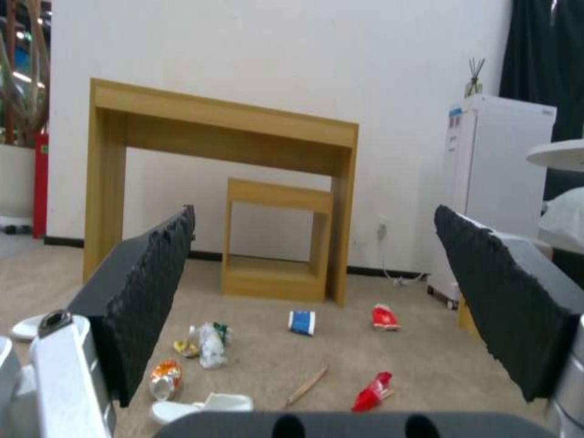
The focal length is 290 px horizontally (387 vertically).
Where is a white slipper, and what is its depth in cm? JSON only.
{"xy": [165, 412], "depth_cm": 73.3}
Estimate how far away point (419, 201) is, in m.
2.311
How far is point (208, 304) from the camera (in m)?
1.428
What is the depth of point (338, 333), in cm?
132.3
